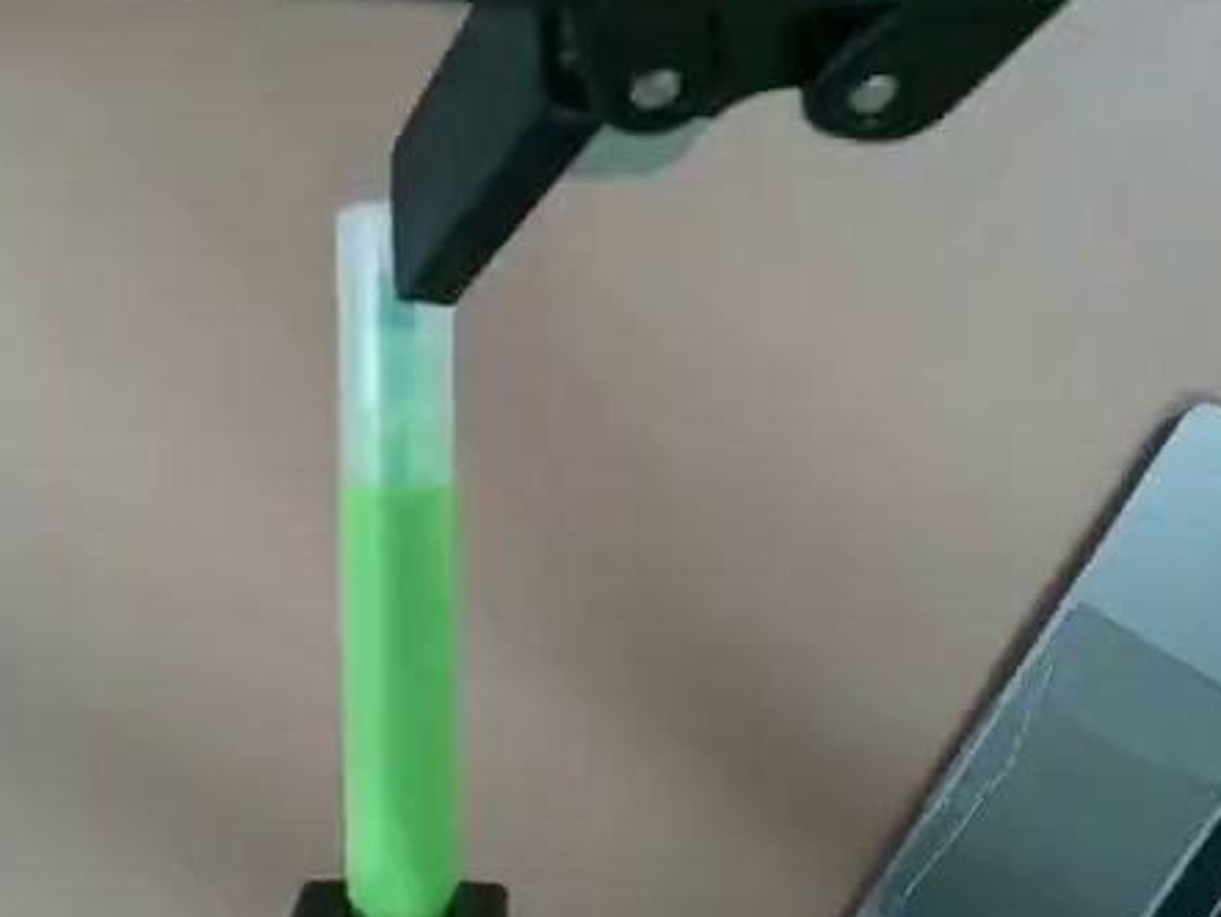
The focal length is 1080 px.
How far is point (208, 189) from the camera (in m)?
0.396
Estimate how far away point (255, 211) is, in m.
0.396
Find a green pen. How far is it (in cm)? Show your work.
Pixel: (399, 548)
Endpoints: (344, 688), (455, 686)
Apparent span = sqrt((455 - 344)**2 + (688 - 686)**2) = 111 px
Actual span ~ 1.4 cm
Distance from the camera = focal length * actual span / apparent span = 1080 * 1.4 / 111 = 13.6 cm
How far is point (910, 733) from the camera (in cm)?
39.8
